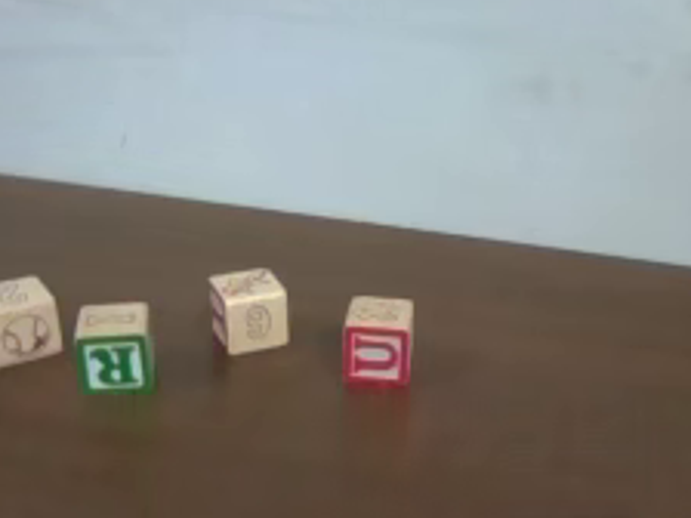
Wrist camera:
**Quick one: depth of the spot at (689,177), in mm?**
Approx. 587 millimeters

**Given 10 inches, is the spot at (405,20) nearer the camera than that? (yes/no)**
No

